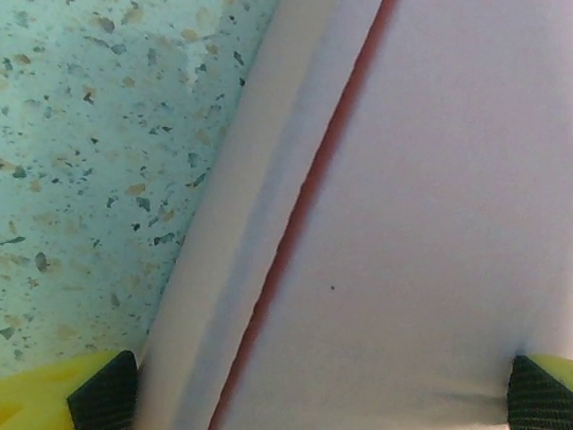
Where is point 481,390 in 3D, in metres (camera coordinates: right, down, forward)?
(0.036, 0.032, 0.086)

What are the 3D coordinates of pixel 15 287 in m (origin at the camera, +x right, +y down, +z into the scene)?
(-0.050, 0.013, 0.091)

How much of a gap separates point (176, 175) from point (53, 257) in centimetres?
2.7

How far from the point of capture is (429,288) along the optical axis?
77 millimetres

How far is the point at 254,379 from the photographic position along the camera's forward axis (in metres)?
0.072

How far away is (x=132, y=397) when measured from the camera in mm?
95

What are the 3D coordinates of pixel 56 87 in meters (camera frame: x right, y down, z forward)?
(-0.040, -0.022, 0.085)

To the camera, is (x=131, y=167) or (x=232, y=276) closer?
(x=232, y=276)

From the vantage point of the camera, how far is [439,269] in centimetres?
7.7

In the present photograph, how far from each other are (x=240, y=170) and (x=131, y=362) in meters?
0.045

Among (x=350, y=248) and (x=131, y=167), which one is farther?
(x=131, y=167)

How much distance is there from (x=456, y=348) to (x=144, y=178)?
66 mm

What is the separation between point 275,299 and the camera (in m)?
0.070

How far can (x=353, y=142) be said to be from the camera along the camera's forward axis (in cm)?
6.8

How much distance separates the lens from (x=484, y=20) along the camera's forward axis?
69 millimetres

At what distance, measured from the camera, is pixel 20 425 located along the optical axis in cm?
6.5

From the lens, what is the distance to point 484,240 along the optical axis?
7.8cm

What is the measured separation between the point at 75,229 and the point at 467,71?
75 mm

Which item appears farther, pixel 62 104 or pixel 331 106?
pixel 62 104

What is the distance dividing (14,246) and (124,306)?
23 millimetres

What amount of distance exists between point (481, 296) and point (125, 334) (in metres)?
0.070
